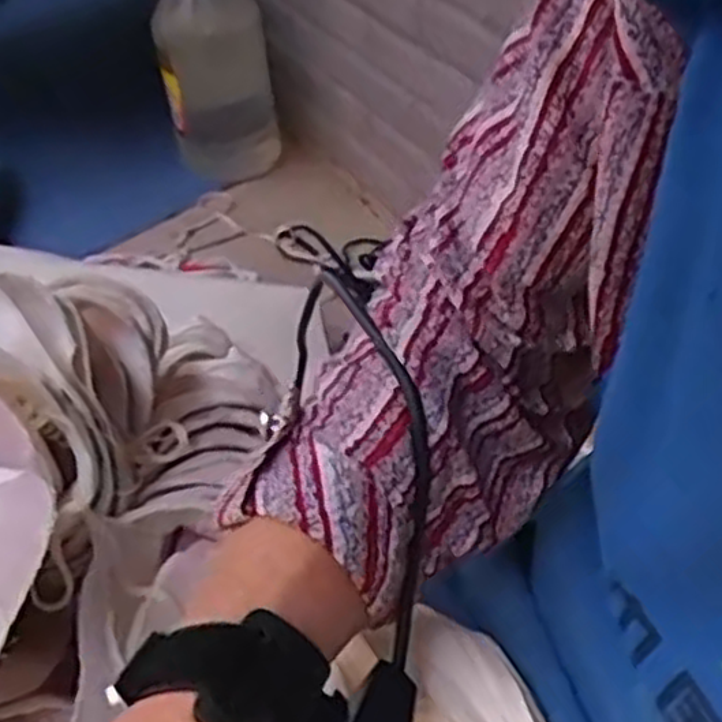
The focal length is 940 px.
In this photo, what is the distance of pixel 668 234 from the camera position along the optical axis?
0.246 m

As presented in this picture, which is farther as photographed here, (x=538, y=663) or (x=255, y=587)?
(x=538, y=663)

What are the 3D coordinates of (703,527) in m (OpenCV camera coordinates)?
(0.095, 0.046, 0.259)

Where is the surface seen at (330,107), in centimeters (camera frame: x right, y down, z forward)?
(-4.5, -38.1, 139.9)

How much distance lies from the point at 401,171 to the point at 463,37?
22.3 cm

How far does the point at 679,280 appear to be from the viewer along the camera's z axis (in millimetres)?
245

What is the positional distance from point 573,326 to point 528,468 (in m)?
0.064

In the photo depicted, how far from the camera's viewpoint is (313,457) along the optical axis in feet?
1.016

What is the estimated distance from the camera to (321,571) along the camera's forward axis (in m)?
0.289

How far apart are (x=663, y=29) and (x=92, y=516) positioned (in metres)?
0.536

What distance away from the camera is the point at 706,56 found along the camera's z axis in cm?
22.3

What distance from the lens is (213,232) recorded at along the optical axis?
138.3 centimetres

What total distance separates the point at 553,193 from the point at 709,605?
12.8 centimetres

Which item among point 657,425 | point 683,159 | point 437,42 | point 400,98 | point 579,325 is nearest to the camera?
point 683,159

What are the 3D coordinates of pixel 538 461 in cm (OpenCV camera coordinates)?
(7.0, 4.0, 37.0)

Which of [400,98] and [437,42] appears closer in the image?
[437,42]

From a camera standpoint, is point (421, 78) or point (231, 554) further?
point (421, 78)

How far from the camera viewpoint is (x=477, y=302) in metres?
0.329

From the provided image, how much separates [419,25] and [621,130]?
36.39 inches

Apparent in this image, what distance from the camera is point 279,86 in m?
1.495

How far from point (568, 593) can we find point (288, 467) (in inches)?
4.85

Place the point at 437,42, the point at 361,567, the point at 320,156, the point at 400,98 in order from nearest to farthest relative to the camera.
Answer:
the point at 361,567
the point at 437,42
the point at 400,98
the point at 320,156

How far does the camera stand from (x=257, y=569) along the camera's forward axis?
28.7cm
